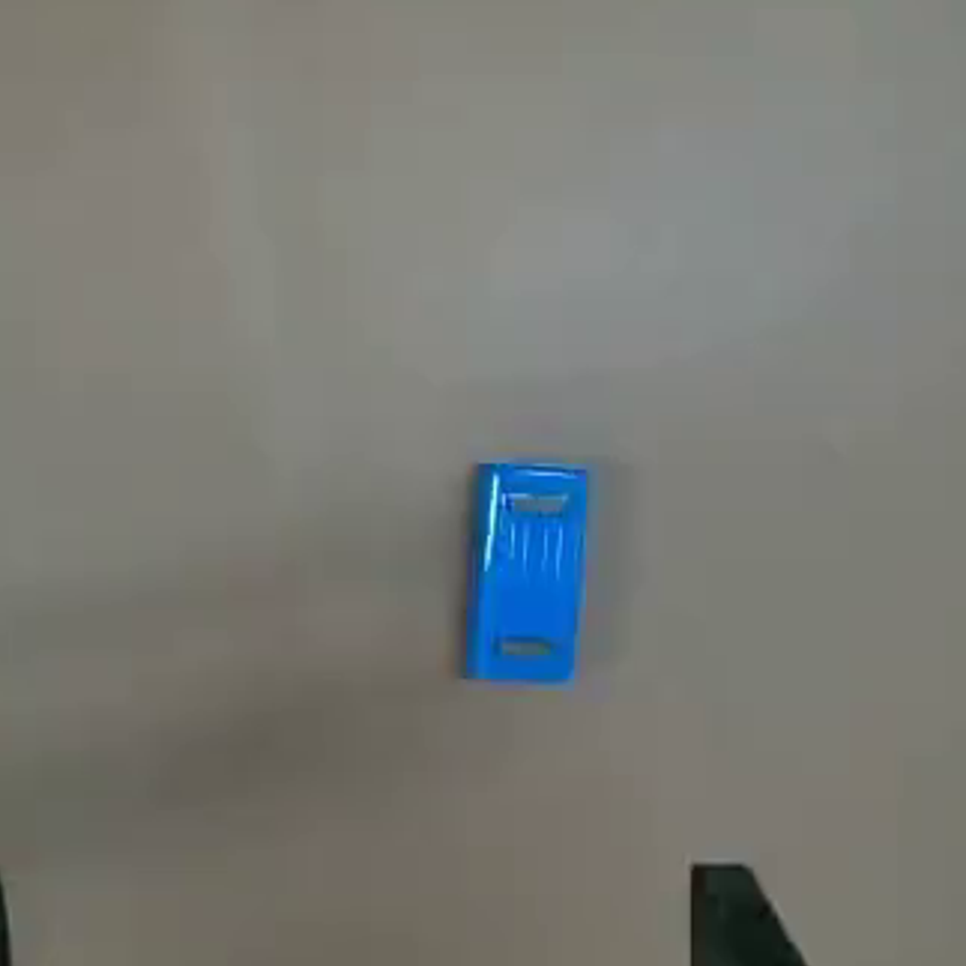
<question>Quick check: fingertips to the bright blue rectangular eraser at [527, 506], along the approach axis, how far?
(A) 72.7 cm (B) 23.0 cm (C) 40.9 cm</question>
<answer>(C) 40.9 cm</answer>
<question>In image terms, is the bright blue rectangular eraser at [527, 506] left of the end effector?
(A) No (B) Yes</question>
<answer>(A) No</answer>
